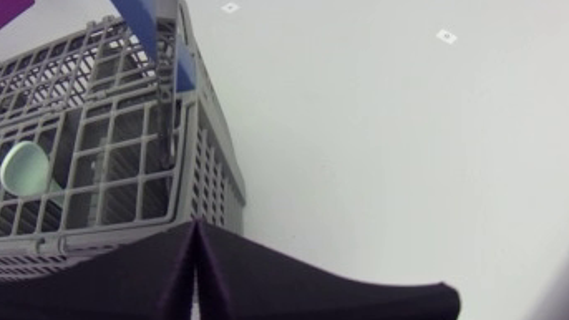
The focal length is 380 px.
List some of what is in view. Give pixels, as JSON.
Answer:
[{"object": "basket", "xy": [201, 135]}]

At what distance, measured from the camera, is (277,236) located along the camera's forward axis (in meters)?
0.246

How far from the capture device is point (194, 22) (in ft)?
1.288

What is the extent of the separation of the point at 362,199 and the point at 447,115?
101 millimetres

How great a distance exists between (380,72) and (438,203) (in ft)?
0.416

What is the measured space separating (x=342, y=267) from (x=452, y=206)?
8.6 centimetres

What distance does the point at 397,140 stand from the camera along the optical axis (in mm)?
274

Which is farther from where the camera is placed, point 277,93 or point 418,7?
point 418,7

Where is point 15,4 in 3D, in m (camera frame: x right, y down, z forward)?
(-0.508, -0.303, 0.547)

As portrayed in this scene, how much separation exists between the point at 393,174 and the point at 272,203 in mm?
87

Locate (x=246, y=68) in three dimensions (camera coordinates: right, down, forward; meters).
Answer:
(-0.034, -0.083, 0.337)

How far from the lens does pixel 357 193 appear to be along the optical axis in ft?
0.839

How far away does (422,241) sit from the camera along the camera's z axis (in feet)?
0.756

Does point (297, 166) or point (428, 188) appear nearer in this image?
point (428, 188)

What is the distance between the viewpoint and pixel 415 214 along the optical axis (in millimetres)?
241

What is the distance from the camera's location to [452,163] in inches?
10.12

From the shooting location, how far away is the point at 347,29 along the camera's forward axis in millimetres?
349

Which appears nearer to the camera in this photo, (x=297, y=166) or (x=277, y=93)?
(x=297, y=166)
